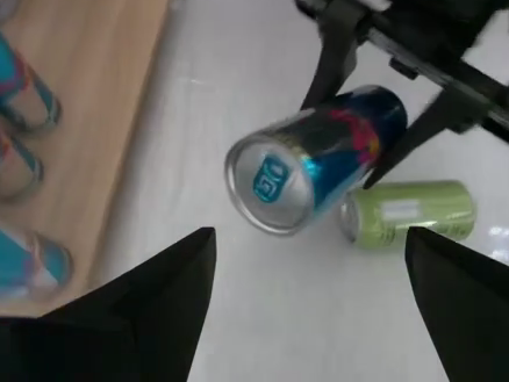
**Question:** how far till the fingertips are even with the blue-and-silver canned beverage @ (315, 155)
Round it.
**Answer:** 0.08 m.

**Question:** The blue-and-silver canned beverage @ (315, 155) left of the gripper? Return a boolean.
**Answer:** False

